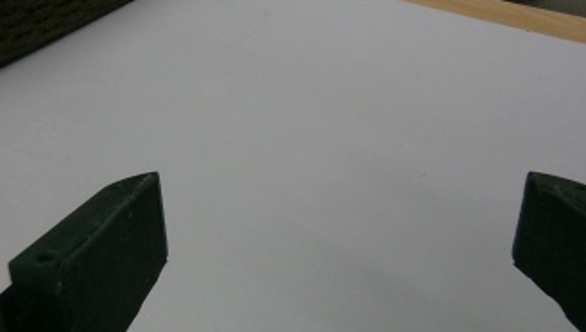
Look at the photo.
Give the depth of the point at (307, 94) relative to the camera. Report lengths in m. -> roughly 0.326 meters
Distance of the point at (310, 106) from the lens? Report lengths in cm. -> roughly 31.4 centimeters
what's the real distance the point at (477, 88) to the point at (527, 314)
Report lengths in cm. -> roughly 18.6 centimeters
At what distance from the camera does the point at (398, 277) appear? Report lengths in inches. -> roughly 8.3 inches
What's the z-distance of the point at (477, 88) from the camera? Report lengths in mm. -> roughly 312 millimeters
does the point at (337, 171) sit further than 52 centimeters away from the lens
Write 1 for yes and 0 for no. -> 0
